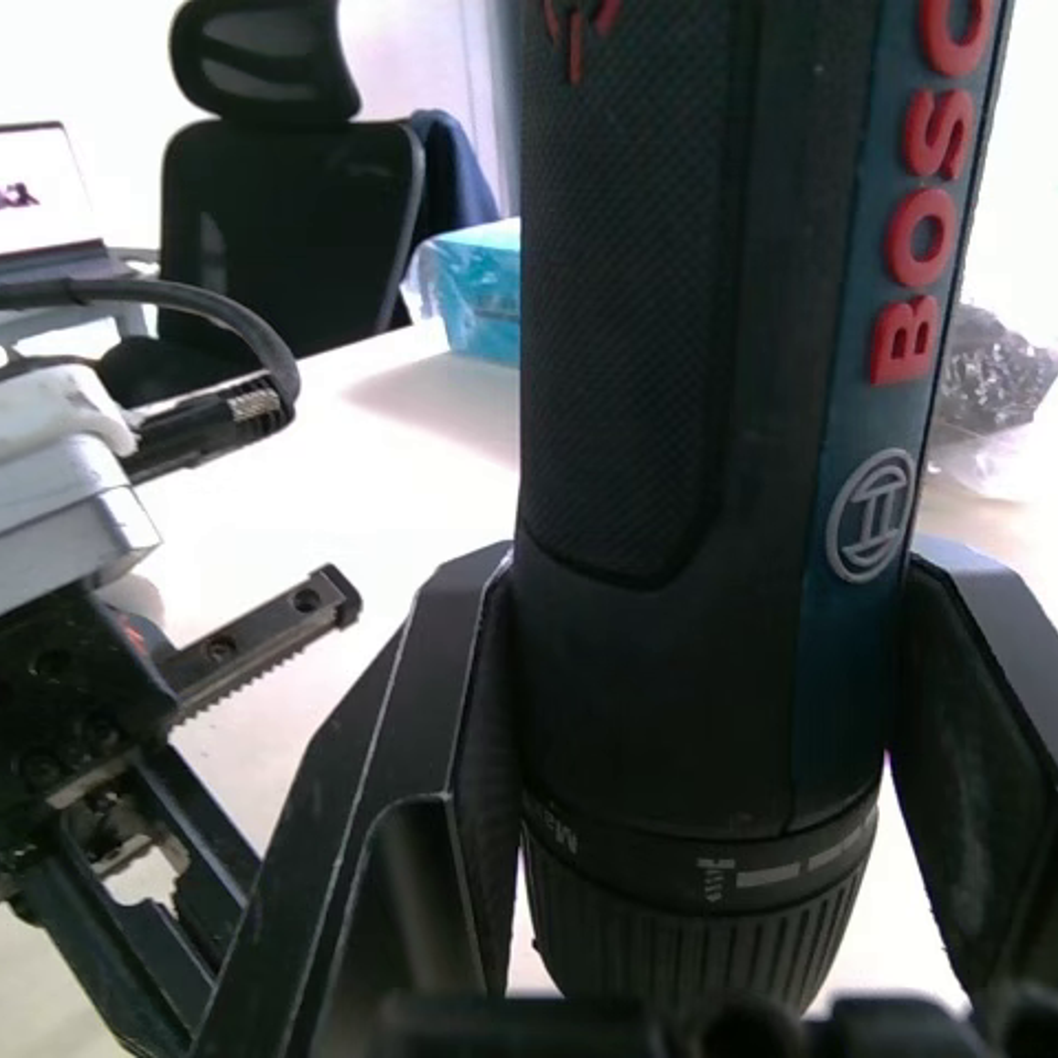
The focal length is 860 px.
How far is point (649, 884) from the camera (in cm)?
8.0
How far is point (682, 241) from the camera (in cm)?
6.0
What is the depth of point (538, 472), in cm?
7.3
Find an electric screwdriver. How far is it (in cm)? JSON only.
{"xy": [752, 170], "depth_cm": 5.8}
